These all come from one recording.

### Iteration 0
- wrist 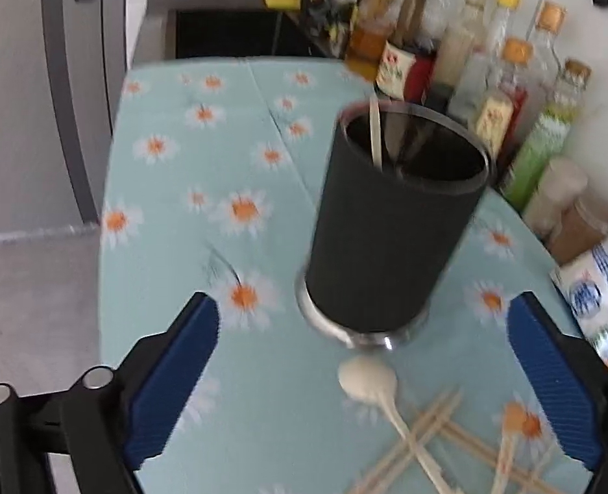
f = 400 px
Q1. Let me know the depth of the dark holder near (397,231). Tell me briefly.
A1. 22.8cm, roughly.

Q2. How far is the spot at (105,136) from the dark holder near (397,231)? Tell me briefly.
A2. 125.9cm

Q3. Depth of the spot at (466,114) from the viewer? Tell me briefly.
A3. About 50.6cm.

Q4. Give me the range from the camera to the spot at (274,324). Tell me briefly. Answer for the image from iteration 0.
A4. Close to 32.1cm.


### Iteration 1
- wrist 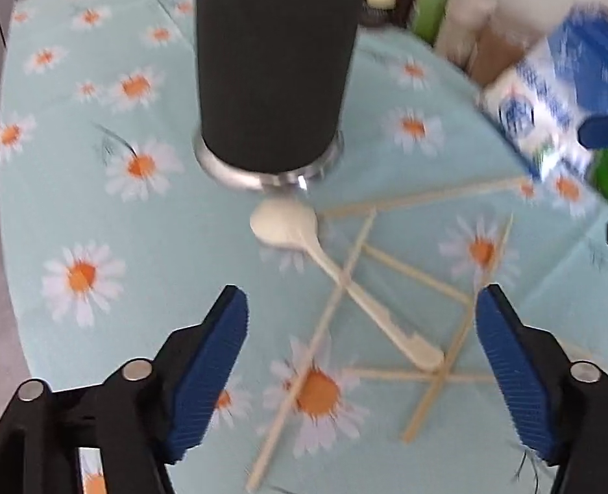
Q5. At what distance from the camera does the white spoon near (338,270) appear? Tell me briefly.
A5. The depth is 24.5cm.


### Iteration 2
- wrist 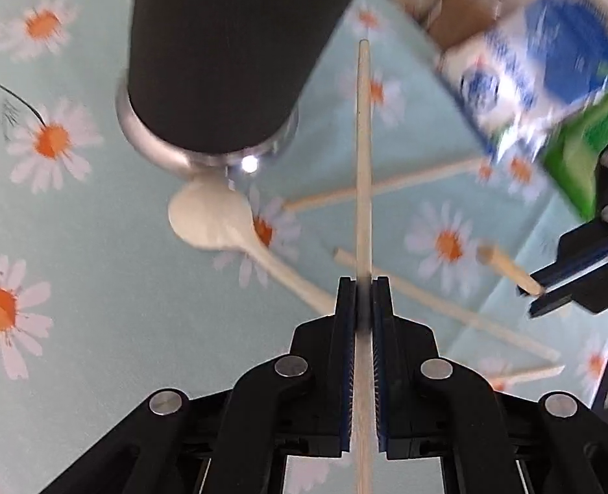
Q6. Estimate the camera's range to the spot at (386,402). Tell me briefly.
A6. Depth: 7.8cm.


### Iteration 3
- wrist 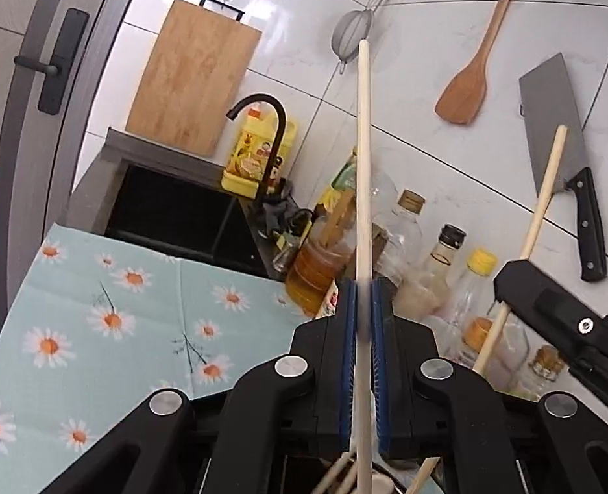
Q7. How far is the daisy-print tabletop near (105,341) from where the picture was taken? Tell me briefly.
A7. About 40.8cm from the camera.

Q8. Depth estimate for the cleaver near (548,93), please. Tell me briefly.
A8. Somewhere near 40.0cm.

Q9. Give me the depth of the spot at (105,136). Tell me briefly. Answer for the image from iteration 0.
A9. Estimated at 119.6cm.


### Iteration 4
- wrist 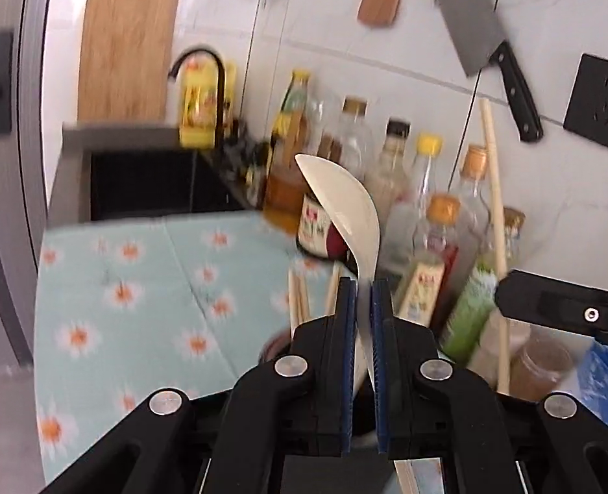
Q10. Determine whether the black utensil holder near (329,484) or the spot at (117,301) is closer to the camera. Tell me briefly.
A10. Going with the black utensil holder near (329,484).

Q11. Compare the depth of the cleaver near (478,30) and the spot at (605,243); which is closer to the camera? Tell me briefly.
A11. The spot at (605,243), it seems.

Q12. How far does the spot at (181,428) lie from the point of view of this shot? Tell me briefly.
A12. I'd say 6.9cm.

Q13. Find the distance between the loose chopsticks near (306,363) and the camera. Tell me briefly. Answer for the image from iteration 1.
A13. It's 21.7cm away.

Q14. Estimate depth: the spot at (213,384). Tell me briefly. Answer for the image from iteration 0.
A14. It's about 27.9cm away.

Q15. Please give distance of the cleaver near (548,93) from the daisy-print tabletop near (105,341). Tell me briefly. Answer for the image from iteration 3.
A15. approx 60.4cm

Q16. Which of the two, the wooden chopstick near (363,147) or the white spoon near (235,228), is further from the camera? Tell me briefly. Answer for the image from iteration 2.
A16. The white spoon, I'd say.

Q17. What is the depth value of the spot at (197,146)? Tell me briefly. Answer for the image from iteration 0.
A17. 47.1cm.

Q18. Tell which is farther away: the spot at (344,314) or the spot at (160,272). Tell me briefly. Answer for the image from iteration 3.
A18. The spot at (160,272) sits farther back.

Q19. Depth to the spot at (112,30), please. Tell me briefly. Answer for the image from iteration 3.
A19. The camera is 82.7cm from the spot at (112,30).

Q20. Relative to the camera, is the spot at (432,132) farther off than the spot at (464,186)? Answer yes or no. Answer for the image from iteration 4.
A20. Yes.

